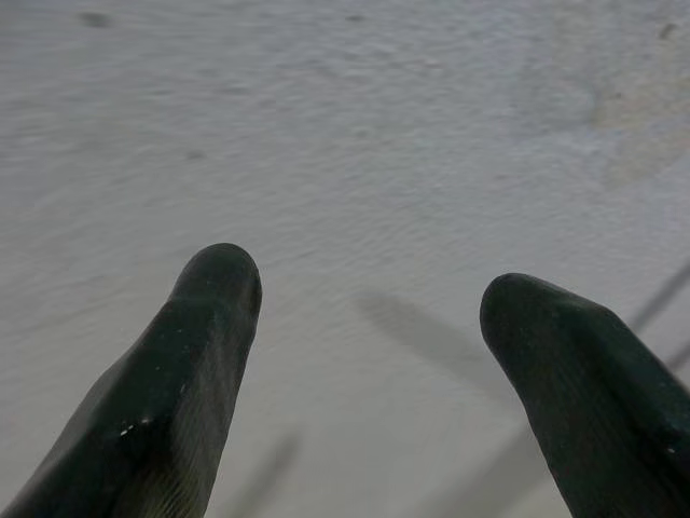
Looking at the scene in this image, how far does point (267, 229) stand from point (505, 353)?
0.076 m

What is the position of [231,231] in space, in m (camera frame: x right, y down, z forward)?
(-0.035, -0.007, 0.130)

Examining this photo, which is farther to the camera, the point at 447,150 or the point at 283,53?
the point at 447,150

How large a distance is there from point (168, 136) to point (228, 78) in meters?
0.020

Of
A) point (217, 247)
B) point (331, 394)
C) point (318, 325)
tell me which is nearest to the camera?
point (217, 247)

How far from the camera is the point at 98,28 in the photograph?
89mm

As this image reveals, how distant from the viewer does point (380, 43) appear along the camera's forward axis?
0.355ft

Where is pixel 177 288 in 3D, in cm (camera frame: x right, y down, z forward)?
(-3.2, 0.6, 8.3)

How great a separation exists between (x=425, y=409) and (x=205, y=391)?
0.661ft

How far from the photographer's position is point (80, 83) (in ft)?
0.308

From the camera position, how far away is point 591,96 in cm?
14.0

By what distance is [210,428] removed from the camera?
71mm

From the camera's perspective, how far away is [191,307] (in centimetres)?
7.4

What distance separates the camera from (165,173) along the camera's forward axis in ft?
0.370

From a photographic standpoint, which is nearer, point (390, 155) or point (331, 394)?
point (390, 155)

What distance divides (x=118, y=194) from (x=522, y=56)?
0.115 metres

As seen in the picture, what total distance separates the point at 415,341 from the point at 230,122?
13.2 cm

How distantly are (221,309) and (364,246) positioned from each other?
0.083 metres

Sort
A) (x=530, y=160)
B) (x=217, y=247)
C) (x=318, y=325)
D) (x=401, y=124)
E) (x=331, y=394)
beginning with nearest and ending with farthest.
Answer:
(x=217, y=247)
(x=401, y=124)
(x=530, y=160)
(x=318, y=325)
(x=331, y=394)

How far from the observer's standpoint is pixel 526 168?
15.2 centimetres

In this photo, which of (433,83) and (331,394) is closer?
(433,83)

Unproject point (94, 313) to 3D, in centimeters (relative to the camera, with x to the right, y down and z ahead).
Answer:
(-7.9, 1.8, 13.6)

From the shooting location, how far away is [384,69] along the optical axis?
0.370 ft
